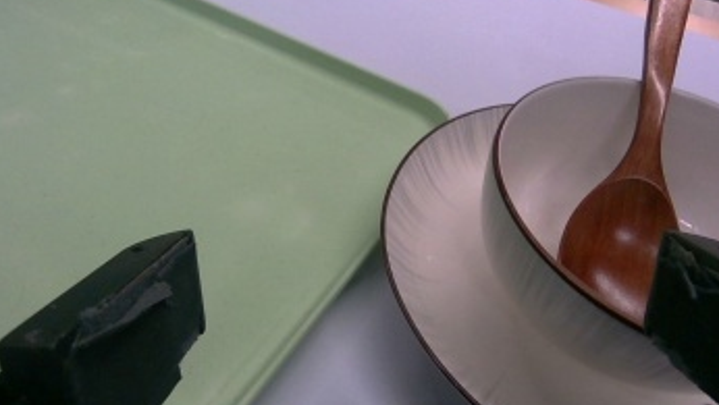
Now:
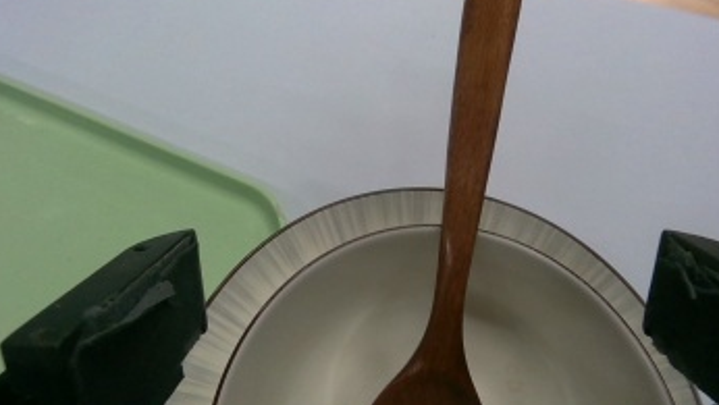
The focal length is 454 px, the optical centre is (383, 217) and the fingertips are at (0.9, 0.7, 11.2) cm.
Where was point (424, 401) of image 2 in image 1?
[625, 203]
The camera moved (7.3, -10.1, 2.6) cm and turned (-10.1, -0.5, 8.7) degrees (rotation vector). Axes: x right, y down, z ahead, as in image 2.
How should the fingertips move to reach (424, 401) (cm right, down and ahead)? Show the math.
Match in image 1: (625, 203)
Lens distortion: small
Without the rotation = (625, 203) rotated by (10.1, 0.5, -8.7) degrees = (626, 83)
Disparity in y = 83 − 401 = -318 px
Pixels from centre = 83 − 217 = -134 px
Depth = (focal length × move down − pixels from centre × move ahead) ÷ disparity = (454 × (-10.1) − (-134) × 2.6) ÷ (-318) = (-4585.4 − (-348.4)) ÷ (-318) = -4237 ÷ (-318) = 13.3 cm
Right of the camera = (x − centre x) × depth ÷ focal length = (424 − 383) × 13.3 ÷ 454 = 1.2 cm
Down from the camera = (y − centre y) × depth ÷ focal length = (401 − 217) × 13.3 ÷ 454 = 5.4 cm
Offset = (right, down, depth) − fingertips = (1.2, 5.4, 13.3) − (0.9, 0.7, 11.2) = (0.3, 4.7, 2.1) cm
Would closing now pinch that exact spot? no
